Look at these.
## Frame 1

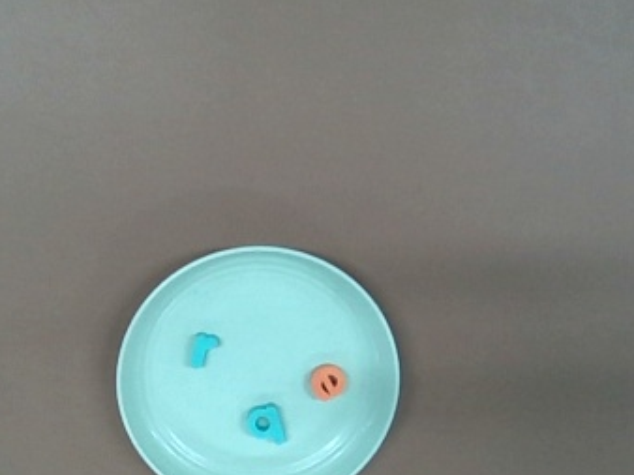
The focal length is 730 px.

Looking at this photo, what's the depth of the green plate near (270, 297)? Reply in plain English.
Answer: Approximately 20.1 inches.
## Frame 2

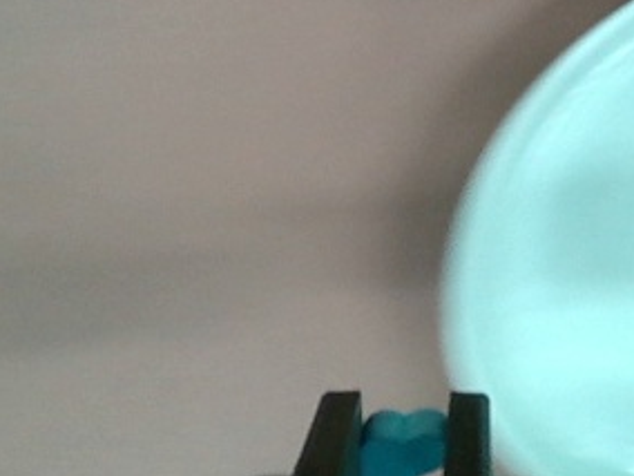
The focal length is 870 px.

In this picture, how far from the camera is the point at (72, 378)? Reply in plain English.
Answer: Maybe 11.5 inches.
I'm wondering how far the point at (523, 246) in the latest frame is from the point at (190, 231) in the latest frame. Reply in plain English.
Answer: Around 3.8 inches.
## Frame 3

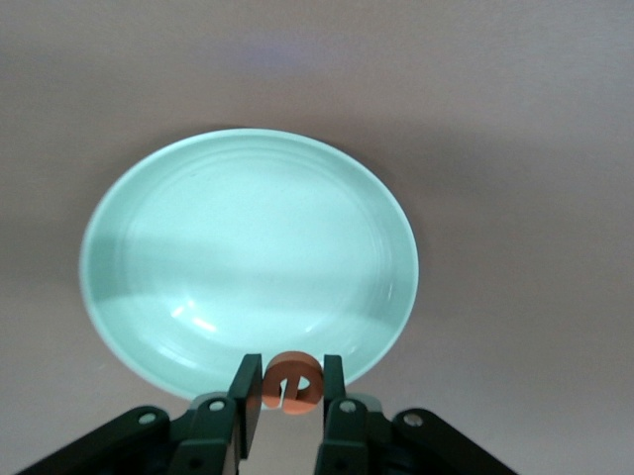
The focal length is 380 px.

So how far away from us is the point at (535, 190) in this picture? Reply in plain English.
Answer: Close to 9.7 inches.
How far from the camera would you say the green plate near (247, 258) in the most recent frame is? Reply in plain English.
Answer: Around 9.7 inches.
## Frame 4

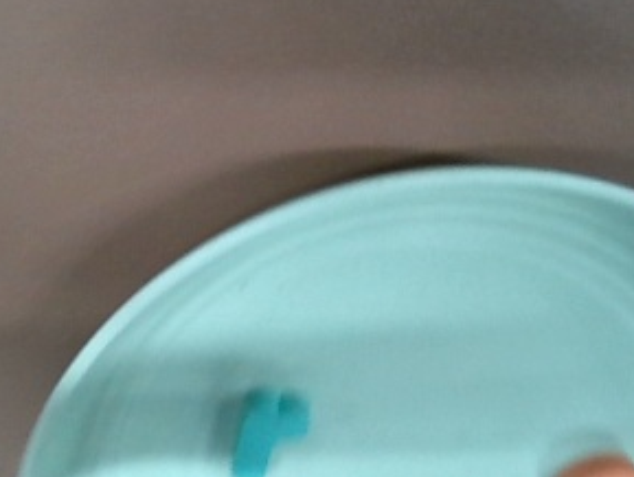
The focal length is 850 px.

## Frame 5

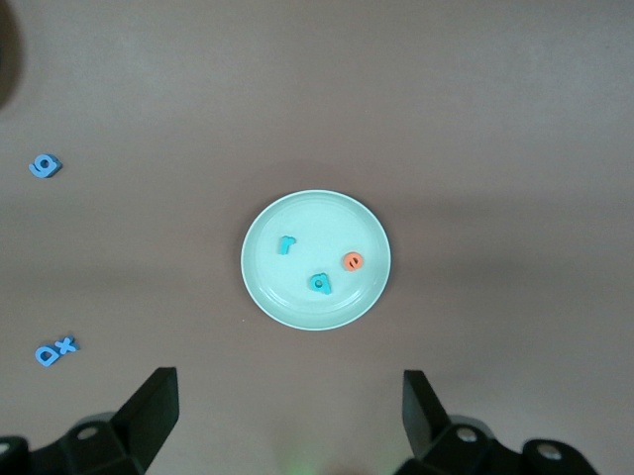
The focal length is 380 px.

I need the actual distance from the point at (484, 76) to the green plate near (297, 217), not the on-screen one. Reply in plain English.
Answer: They're about 11.5 inches apart.
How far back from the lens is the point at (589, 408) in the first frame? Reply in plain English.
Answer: Close to 21.7 inches.
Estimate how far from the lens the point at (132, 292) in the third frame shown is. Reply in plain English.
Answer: 9.5 inches, roughly.
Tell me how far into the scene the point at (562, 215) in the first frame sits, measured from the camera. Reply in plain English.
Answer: It's roughly 20.7 inches from the lens.
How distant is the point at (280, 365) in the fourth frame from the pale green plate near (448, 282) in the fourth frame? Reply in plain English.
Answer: My estimate is 1.8 inches.
